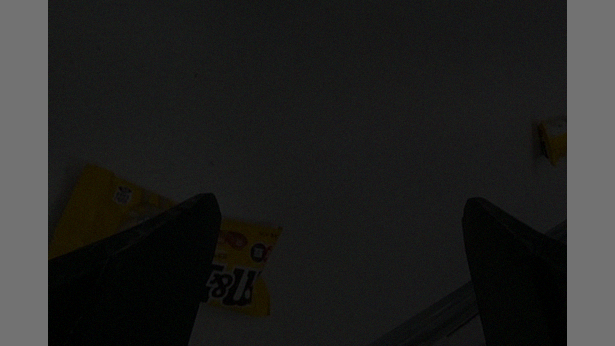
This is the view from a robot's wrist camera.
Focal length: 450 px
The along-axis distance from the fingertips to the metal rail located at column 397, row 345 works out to 51 millimeters.
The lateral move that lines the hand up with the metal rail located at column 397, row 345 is 47 millimeters right.
